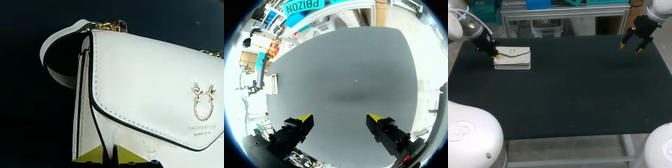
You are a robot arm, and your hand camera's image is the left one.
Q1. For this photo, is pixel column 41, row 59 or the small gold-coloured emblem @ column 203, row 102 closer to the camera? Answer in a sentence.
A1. Of pixel column 41, row 59 and the small gold-coloured emblem @ column 203, row 102, the shallower in depth is the small gold-coloured emblem @ column 203, row 102.

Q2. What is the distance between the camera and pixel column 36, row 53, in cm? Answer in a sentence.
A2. Seen from the camera, pixel column 36, row 53 lies at a depth of 15.9 cm.

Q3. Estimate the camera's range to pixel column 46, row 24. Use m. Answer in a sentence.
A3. From the lens, pixel column 46, row 24 is about 0.167 m away.

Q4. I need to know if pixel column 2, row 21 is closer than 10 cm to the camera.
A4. nope

